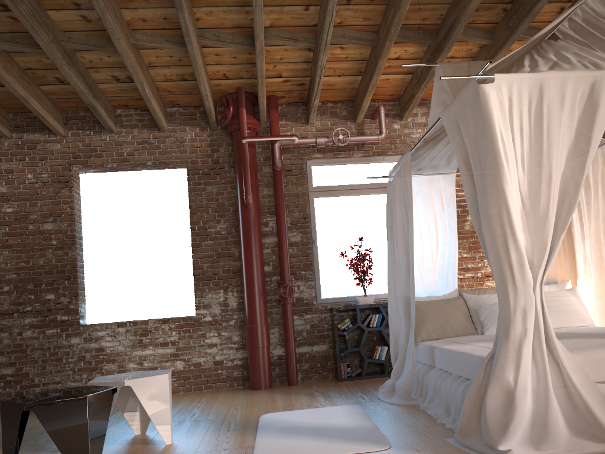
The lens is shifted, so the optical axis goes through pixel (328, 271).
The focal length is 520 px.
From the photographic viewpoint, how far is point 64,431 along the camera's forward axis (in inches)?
112

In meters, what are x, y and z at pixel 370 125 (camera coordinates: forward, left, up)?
(6.48, -0.52, 1.82)

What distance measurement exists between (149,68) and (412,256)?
3.34 metres

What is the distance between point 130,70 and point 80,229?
2.24 m

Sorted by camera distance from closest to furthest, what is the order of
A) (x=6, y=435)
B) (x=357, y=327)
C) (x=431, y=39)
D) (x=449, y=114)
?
1. (x=6, y=435)
2. (x=449, y=114)
3. (x=431, y=39)
4. (x=357, y=327)

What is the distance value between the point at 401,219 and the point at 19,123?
4607 mm

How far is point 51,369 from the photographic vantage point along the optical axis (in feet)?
19.2

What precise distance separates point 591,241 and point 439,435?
280cm

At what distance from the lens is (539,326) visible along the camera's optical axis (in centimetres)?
284

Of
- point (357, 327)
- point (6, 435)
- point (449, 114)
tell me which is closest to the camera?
point (6, 435)

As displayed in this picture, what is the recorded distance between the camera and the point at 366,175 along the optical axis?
6.52m

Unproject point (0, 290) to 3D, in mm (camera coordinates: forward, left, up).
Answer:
(5868, 3688, -208)

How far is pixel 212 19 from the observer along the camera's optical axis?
15.0 feet

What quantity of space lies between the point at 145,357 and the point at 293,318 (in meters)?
1.76

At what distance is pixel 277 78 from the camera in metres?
5.73

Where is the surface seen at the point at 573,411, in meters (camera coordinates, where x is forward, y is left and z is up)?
(2.81, -1.33, -0.75)

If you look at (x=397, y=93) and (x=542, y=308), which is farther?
(x=397, y=93)

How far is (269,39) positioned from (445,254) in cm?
262

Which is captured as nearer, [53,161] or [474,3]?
[474,3]

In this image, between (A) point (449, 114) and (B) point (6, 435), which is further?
(A) point (449, 114)

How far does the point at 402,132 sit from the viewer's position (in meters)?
6.51

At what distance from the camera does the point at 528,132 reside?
2.96 meters

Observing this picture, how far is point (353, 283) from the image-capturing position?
21.0ft
